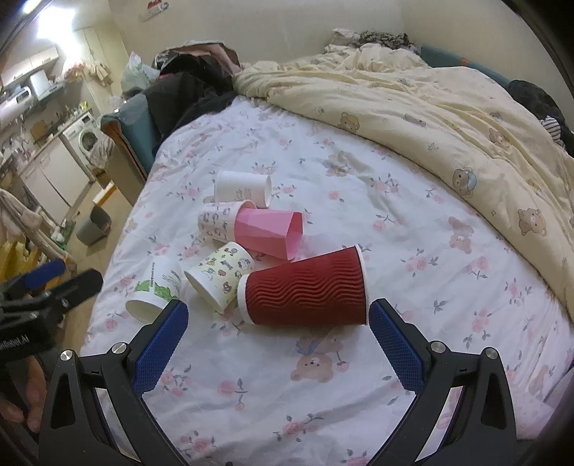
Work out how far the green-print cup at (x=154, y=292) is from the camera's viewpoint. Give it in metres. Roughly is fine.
0.23 metres

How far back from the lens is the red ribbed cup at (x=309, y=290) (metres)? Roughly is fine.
0.20 metres

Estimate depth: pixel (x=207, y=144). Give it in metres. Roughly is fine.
0.54 metres

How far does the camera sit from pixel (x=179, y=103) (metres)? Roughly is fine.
0.71 metres

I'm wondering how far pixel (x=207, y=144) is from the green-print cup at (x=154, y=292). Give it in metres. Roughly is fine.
0.44 metres

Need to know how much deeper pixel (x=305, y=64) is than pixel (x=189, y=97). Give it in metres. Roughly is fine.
0.13 metres

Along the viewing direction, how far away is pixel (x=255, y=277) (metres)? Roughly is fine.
0.23 metres

